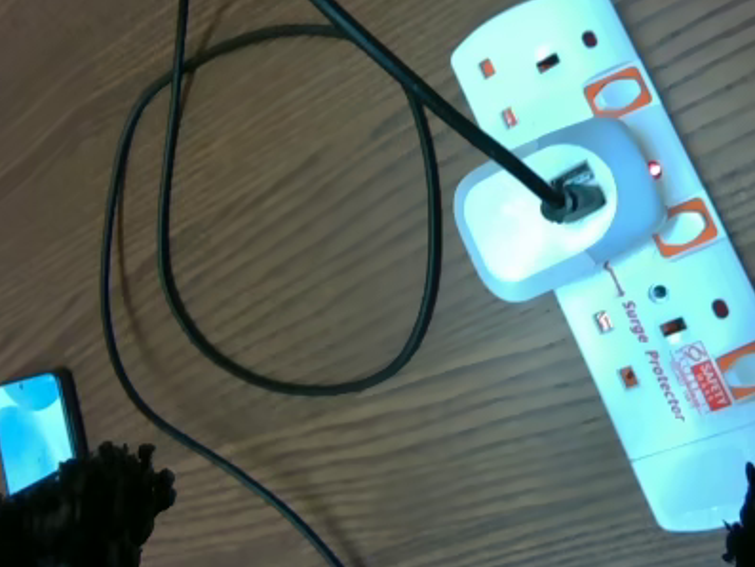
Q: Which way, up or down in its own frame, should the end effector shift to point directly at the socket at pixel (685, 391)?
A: down
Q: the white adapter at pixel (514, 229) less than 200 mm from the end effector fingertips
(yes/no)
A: Yes.
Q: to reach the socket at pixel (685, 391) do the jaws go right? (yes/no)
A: Yes.
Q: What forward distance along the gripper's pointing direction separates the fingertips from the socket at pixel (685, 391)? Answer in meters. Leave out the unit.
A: 0.109
